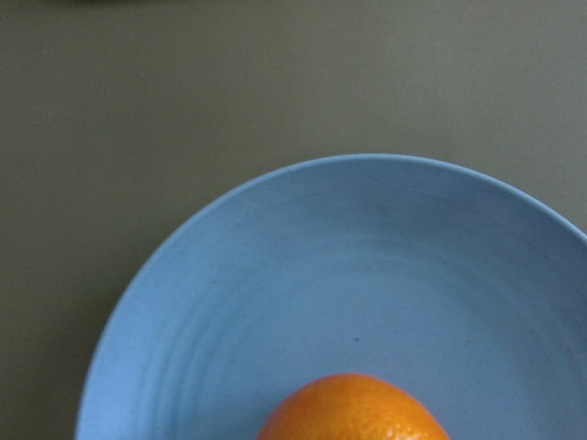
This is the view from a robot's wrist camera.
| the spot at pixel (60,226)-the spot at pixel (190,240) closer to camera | The spot at pixel (190,240) |
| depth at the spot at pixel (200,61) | 22 centimeters |
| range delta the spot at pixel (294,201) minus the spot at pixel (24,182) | -4 centimeters |
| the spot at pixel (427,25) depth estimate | 22 centimeters |
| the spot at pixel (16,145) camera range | 22 centimeters |
